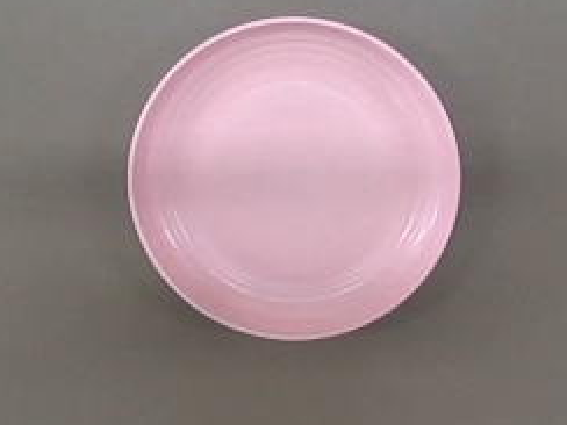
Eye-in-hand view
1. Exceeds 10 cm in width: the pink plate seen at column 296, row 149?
yep
